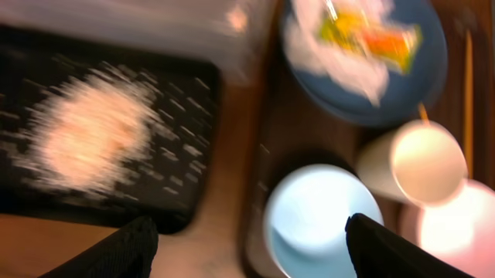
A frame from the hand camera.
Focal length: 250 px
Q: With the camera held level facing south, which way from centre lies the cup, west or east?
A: West
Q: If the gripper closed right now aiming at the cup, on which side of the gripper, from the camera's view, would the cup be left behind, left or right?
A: Right
